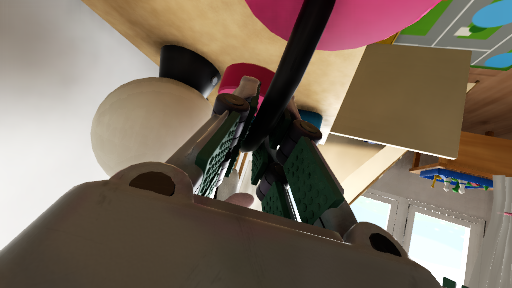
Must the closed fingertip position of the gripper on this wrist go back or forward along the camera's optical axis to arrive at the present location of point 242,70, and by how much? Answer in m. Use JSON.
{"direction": "forward", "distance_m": 0.063}

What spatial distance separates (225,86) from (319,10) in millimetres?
140

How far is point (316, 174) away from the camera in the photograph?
0.226 ft

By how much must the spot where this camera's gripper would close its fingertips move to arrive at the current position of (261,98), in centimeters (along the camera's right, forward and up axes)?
(0.6, 6.6, 3.5)

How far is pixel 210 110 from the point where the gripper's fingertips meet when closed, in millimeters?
223

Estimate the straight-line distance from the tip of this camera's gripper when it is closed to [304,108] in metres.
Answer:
0.311

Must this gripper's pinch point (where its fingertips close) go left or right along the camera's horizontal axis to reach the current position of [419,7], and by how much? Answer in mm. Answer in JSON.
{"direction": "right", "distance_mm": 60}

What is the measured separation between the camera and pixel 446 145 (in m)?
0.528

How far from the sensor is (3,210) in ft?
1.018

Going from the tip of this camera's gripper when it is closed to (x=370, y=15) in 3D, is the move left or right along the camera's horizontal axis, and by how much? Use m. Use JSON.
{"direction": "right", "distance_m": 0.047}

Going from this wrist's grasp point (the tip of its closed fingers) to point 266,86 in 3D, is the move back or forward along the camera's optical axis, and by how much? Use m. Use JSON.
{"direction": "forward", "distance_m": 0.061}

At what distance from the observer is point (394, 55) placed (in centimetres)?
61.8

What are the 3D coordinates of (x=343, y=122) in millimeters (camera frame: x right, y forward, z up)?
(279, 608, 69)

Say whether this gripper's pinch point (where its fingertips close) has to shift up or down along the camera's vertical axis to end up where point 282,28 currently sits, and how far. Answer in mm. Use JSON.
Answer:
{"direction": "up", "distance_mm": 48}

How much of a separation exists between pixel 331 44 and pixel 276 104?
0.152 ft

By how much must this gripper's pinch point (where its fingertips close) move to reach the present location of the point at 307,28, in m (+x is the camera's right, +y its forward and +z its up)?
(0.020, -0.058, 0.031)

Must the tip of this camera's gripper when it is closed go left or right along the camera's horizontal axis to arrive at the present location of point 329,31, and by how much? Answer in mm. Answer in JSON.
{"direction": "right", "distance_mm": 35}

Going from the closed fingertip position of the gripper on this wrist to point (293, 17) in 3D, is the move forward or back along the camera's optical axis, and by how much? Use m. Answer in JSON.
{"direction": "back", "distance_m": 0.039}

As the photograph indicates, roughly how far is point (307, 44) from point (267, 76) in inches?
4.79

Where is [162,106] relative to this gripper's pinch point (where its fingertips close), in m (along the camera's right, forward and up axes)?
(-0.131, 0.138, 0.041)
